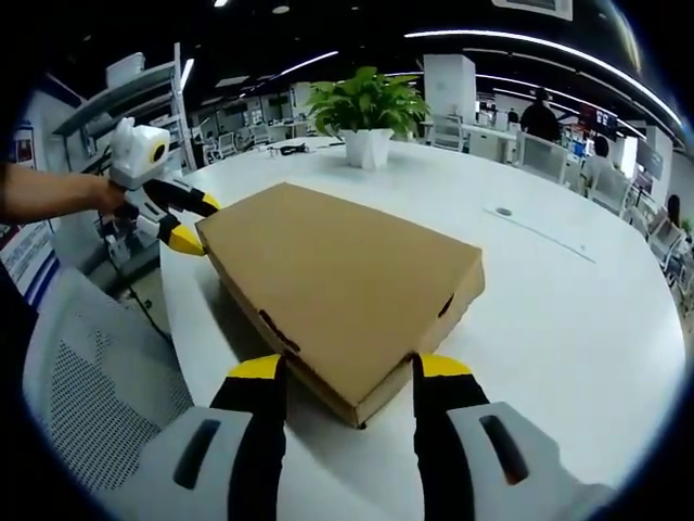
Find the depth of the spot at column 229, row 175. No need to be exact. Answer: 87 cm
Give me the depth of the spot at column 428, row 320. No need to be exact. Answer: 11 cm
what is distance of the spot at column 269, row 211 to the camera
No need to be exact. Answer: 23 cm
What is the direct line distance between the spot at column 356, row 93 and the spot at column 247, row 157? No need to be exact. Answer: 90 cm
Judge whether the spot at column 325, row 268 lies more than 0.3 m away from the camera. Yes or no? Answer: no
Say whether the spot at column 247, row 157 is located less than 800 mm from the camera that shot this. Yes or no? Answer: no
